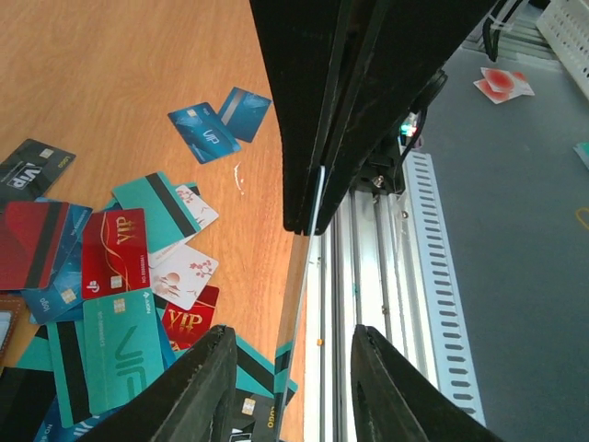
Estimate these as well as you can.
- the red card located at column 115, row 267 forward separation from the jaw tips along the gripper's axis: 18.8 centimeters
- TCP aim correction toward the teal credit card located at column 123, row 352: left: 13.5 centimeters / down: 14.6 centimeters
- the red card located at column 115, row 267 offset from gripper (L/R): left: 15.6 centimeters
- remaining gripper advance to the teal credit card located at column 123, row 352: 13.4 centimeters
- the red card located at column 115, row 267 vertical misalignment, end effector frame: down: 10.2 centimeters
